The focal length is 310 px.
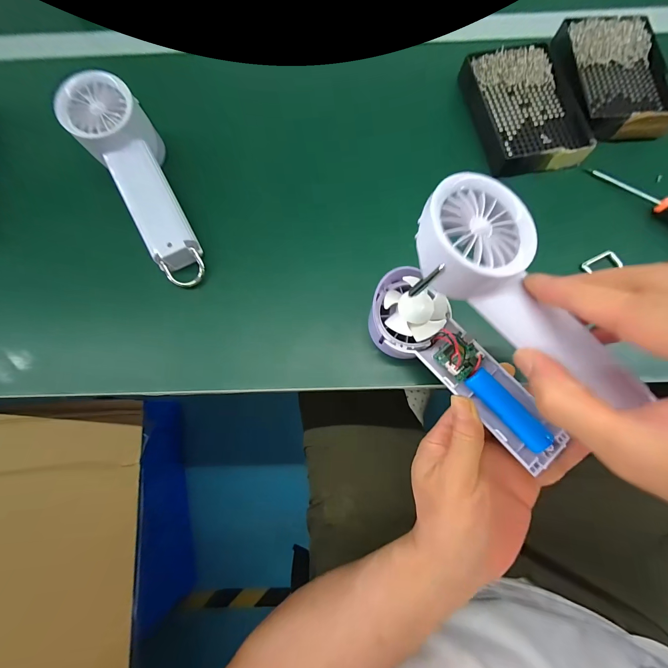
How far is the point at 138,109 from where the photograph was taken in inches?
10.87

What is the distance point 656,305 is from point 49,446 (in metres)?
0.729

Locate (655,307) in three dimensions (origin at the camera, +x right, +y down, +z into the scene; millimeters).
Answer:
(133, -11, 127)

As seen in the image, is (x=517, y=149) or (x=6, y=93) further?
(x=6, y=93)

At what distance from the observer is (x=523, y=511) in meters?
0.232

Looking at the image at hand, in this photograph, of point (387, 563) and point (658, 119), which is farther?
point (658, 119)

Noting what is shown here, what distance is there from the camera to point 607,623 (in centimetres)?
31.0

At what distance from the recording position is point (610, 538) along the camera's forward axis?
0.387 m

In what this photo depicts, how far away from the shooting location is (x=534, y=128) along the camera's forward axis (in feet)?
1.010

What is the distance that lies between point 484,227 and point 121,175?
0.984 ft

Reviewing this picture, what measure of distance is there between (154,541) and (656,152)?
3.641 feet

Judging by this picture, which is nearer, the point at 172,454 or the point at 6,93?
the point at 6,93

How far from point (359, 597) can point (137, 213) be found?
36.6 cm

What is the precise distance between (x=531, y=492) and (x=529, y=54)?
16.63 inches

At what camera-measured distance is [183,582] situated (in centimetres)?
80.4

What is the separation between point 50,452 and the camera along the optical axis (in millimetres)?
505

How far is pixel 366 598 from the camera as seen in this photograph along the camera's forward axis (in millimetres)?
239

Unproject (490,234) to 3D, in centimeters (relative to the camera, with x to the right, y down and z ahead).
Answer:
(8.4, -5.3, 16.6)

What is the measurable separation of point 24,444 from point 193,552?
0.584 meters

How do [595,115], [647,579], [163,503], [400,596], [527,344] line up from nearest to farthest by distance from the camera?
[527,344], [400,596], [595,115], [647,579], [163,503]

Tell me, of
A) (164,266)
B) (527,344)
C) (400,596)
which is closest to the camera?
(527,344)

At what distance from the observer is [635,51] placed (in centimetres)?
32.3

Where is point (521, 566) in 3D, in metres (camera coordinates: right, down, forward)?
(0.189, 0.234, 0.310)
